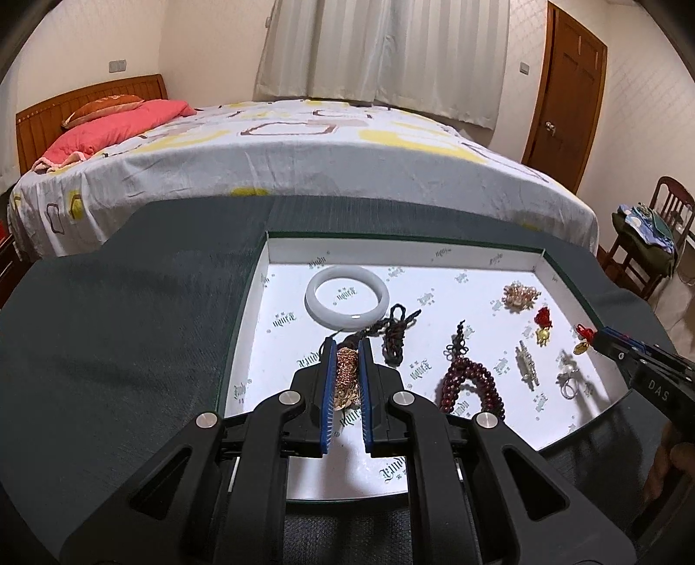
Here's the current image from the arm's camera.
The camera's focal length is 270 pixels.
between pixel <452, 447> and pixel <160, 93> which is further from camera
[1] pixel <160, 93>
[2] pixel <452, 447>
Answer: 1
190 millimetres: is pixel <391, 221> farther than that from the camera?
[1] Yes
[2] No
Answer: 1
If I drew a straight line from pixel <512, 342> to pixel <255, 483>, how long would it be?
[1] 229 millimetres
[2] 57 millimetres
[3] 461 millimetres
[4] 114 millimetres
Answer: 1
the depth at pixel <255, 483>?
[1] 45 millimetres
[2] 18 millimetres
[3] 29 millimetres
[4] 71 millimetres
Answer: 1
